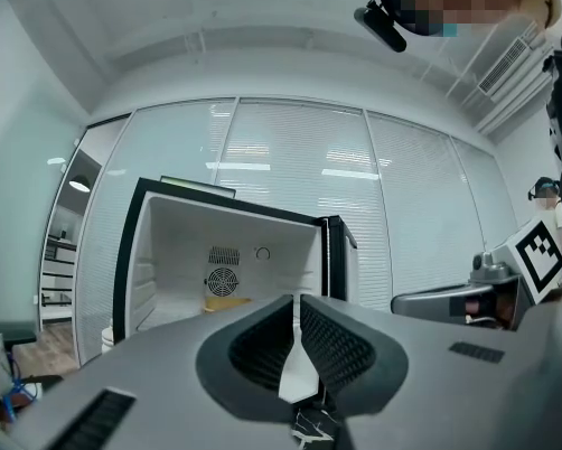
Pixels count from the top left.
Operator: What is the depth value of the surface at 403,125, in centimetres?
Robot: 116 centimetres
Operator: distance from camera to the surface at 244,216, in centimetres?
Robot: 34 centimetres
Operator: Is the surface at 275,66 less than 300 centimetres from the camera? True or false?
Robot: true
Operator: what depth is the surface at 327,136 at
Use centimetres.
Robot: 110 centimetres
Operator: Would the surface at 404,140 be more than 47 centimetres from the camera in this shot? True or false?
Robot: true
